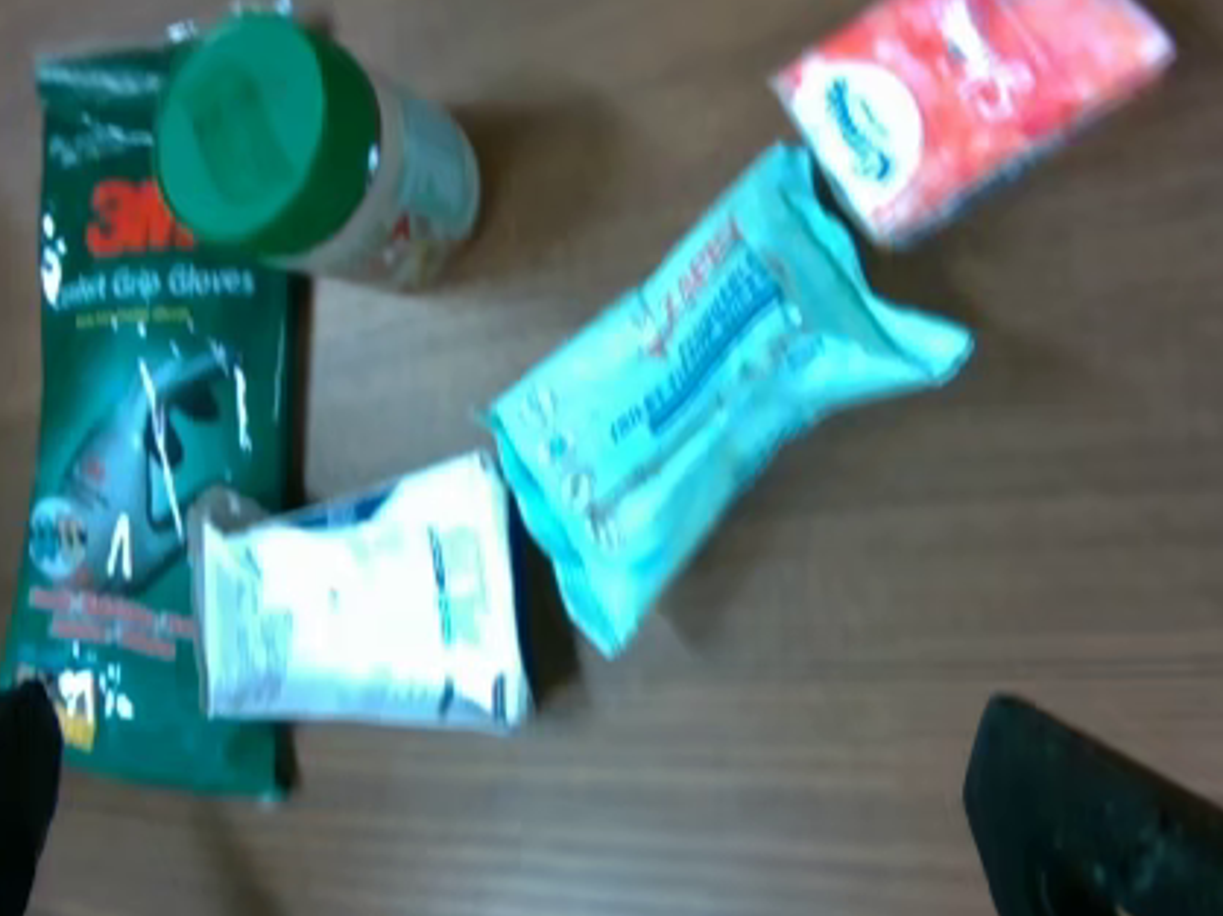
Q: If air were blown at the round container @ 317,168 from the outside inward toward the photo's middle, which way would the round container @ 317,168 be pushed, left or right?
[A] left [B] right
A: B
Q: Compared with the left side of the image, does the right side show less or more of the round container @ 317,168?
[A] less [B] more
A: A
